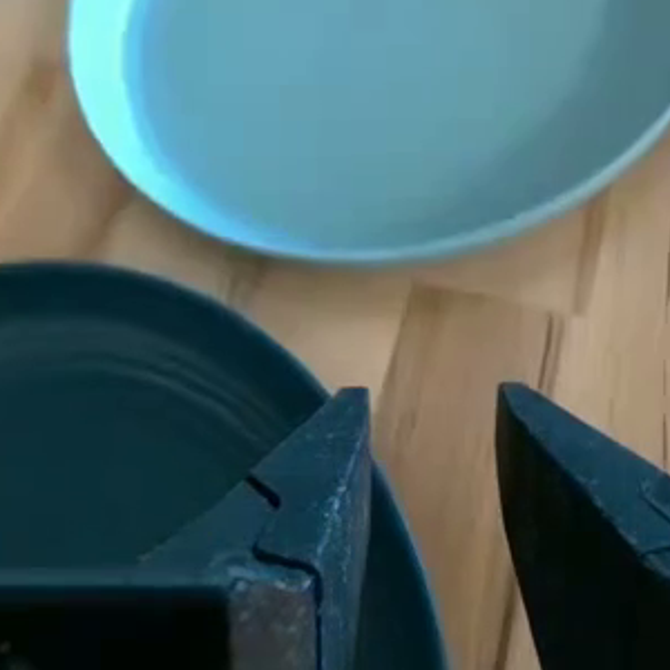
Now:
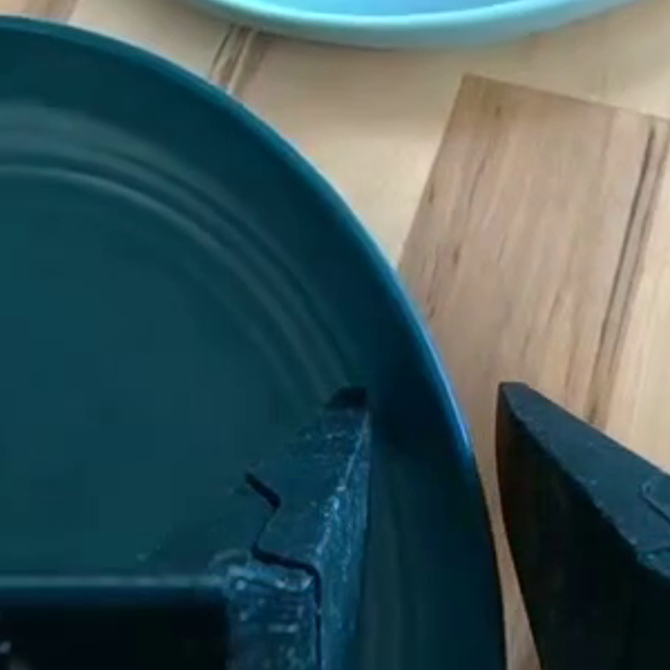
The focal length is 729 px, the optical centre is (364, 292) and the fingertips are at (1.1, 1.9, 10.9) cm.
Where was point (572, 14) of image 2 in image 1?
[491, 242]
